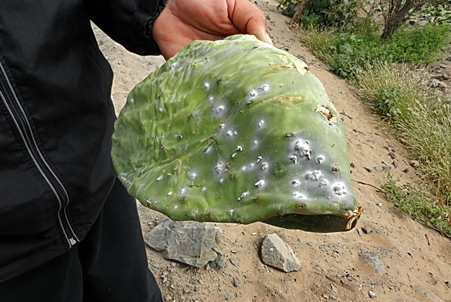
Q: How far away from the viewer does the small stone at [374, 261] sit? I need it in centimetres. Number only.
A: 182.7
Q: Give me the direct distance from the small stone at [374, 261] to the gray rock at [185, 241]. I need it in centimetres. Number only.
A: 61.7
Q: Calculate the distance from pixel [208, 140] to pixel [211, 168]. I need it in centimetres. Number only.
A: 4.8
